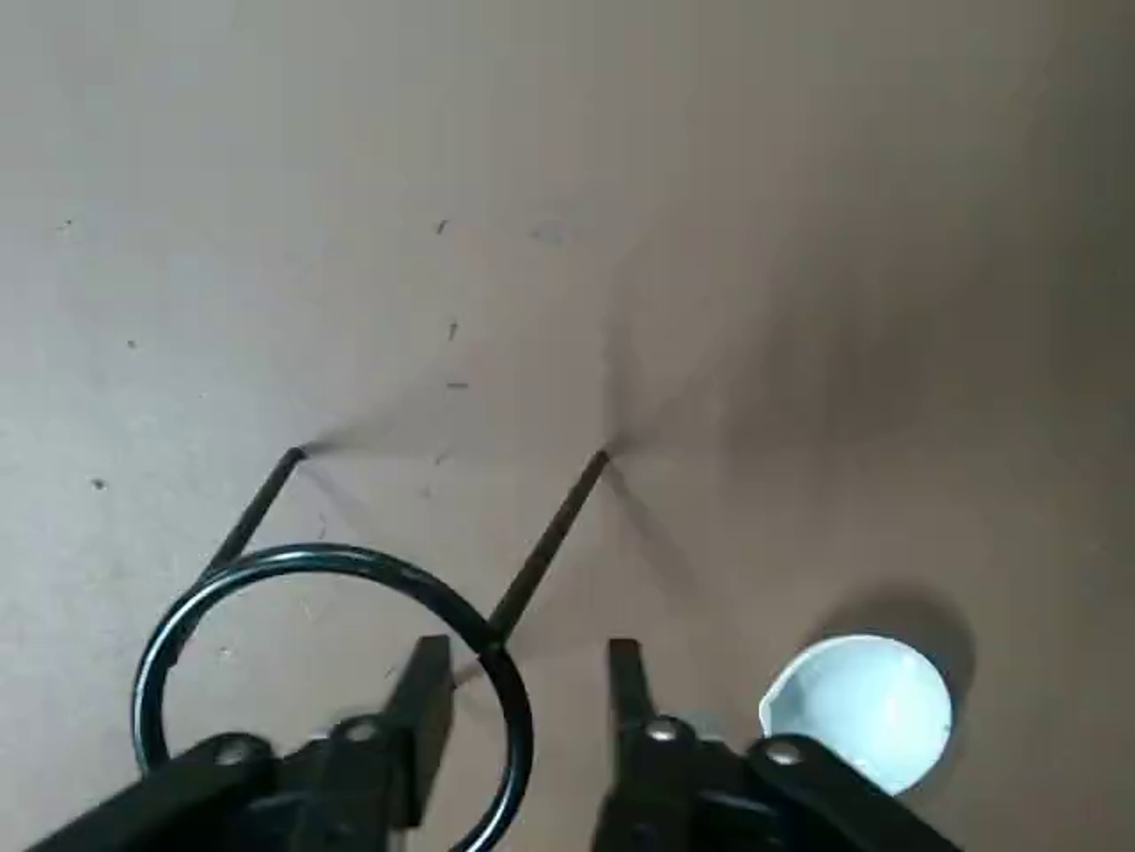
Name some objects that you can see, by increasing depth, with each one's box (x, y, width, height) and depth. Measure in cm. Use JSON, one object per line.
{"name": "black metal ring stand", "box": [131, 447, 479, 405], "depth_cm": 13.8}
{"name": "white cup", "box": [759, 635, 193, 160], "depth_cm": 25.6}

